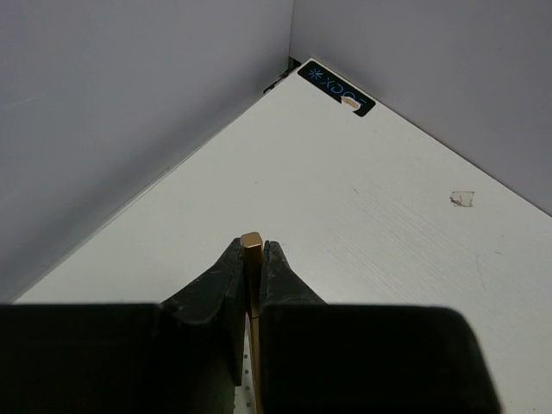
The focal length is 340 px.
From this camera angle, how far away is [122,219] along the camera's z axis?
0.362 meters

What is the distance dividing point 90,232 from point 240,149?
0.197 m

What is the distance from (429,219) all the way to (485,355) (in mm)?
143

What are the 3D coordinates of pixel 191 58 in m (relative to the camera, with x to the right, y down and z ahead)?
(-0.083, -0.162, 0.359)

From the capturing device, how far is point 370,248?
359 mm

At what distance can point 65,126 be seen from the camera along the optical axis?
0.294 meters

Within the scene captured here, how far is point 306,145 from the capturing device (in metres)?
0.412

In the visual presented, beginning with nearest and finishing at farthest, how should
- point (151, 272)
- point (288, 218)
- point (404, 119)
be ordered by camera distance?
point (151, 272) < point (288, 218) < point (404, 119)

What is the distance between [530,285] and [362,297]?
0.585 ft

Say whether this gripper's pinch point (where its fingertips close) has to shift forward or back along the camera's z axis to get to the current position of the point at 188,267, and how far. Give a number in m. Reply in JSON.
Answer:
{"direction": "forward", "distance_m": 0.193}

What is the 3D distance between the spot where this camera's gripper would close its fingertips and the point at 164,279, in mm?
218

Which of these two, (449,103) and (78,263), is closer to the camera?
(78,263)

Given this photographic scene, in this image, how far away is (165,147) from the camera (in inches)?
16.36

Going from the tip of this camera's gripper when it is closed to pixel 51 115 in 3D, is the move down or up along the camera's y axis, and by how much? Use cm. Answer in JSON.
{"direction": "up", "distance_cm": 9.6}

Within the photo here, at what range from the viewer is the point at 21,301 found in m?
0.321

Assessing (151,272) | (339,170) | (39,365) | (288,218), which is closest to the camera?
(39,365)

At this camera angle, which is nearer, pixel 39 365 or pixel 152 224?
pixel 39 365

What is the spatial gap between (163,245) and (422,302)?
0.884 ft

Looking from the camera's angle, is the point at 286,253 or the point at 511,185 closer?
the point at 286,253

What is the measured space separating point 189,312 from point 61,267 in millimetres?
329

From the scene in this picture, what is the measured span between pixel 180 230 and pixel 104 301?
99mm

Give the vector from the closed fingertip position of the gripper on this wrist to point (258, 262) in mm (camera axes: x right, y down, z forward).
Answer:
(1, 3, -24)

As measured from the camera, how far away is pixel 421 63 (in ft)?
1.217

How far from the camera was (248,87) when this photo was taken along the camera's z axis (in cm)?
47.6

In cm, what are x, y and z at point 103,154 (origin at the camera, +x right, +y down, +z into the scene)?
(-17.2, -5.7, 34.8)

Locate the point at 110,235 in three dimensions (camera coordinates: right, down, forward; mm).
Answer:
(-166, 27, 354)

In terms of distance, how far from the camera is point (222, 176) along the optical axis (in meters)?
0.390
